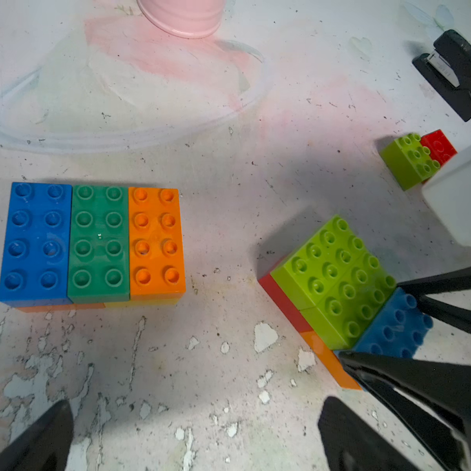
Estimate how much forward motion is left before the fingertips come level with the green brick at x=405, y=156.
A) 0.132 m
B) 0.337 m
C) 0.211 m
C
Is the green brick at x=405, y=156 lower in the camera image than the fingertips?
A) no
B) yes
A
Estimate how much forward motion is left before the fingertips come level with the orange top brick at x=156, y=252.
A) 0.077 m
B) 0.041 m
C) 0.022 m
A
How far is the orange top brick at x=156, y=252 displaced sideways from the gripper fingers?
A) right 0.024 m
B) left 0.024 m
B
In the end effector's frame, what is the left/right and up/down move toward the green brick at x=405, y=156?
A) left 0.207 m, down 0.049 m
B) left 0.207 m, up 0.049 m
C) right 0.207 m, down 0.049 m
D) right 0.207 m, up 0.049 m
D
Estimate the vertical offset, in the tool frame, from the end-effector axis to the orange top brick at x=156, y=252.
Up 0.017 m
